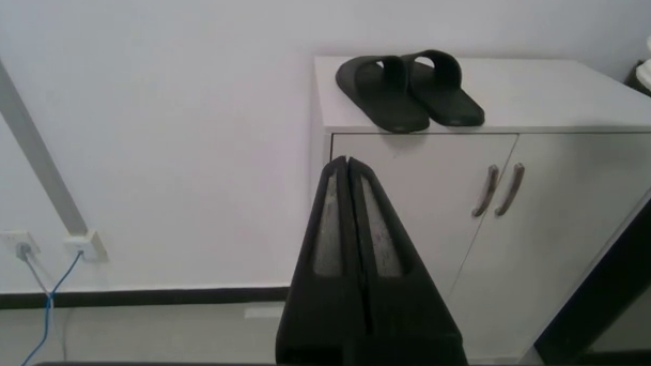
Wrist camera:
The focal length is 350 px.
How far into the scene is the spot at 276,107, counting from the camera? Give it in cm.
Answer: 58.0 centimetres
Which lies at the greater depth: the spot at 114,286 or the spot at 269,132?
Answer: the spot at 114,286
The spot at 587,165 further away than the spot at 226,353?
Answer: no
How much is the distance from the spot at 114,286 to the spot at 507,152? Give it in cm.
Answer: 84.6 centimetres
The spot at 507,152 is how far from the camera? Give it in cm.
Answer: 39.7 centimetres
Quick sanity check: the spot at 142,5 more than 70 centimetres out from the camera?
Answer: no
